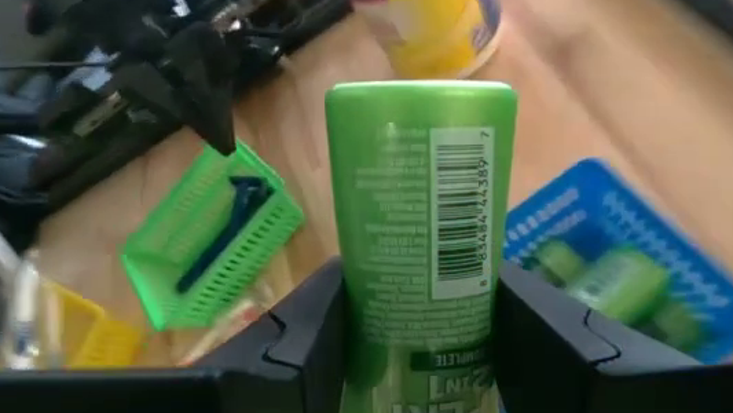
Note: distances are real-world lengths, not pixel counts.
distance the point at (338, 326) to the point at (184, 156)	48.6cm
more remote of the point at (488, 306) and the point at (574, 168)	the point at (574, 168)
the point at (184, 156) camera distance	51.7cm
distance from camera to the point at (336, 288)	8.4cm
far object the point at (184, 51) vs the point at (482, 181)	the point at (184, 51)
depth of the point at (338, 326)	8.3cm
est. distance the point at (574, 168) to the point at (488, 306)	18.7cm
